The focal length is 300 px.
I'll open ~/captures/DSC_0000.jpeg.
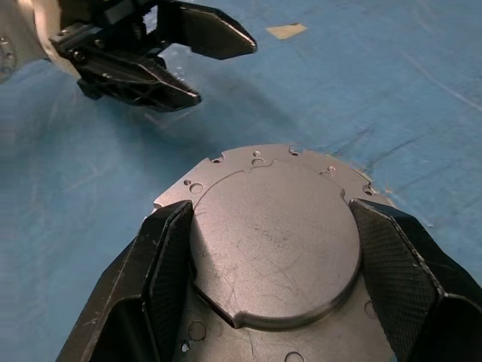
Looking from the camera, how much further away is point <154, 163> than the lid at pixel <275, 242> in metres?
That's about 0.122 m.
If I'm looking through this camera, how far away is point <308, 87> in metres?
0.225 m from the camera.
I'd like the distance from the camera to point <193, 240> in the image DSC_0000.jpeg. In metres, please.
Depth: 0.095 m.
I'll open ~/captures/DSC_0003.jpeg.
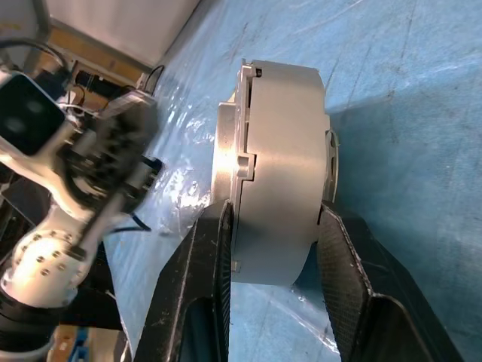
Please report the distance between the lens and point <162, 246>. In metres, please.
About 0.332 m.
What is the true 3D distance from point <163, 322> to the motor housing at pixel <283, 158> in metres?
~0.053 m
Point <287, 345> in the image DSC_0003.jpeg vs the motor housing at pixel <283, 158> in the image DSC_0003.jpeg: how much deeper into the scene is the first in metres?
0.047 m.
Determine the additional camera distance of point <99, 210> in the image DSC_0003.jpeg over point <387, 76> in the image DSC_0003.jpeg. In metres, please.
0.053 m more distance.
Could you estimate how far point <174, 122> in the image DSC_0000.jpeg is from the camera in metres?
Roughly 0.233 m.
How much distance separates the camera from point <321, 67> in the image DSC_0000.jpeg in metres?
I'd estimate 0.234 m.
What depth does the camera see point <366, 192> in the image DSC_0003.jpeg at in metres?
Somewhere near 0.128 m.
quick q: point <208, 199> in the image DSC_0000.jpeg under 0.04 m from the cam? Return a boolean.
false
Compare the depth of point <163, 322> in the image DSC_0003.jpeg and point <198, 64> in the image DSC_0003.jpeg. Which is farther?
Point <198, 64> in the image DSC_0003.jpeg, by depth.
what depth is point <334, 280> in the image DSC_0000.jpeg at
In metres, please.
That's 0.082 m.
